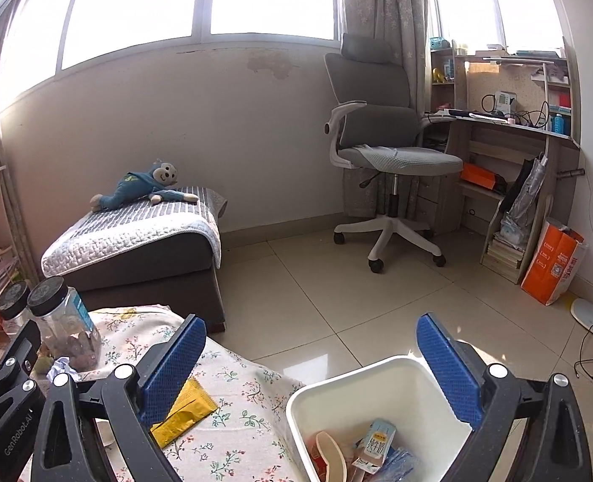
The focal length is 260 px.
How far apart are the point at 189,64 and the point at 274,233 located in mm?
974

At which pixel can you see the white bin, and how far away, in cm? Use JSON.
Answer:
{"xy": [299, 404], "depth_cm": 30.7}

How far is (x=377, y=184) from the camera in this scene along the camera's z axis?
4.475ft

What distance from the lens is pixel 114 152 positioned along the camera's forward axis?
36.62 inches

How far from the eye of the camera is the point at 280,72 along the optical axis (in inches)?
42.45

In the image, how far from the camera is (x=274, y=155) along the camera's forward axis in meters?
1.24

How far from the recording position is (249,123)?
113.2 centimetres

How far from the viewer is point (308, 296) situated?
36.71 inches

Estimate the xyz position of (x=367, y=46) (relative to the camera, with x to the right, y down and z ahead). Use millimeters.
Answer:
(353, -1020, 1047)

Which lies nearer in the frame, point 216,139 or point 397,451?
point 397,451

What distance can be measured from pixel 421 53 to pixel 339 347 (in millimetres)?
1490

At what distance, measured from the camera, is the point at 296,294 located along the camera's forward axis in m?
0.95

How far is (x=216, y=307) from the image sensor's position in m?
0.73

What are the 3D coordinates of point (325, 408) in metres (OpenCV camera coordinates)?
(0.040, 0.252, 0.334)

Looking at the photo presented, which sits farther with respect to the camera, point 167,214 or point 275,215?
point 275,215

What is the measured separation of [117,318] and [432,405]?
601mm

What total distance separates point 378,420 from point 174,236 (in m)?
0.60

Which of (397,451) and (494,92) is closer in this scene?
(397,451)
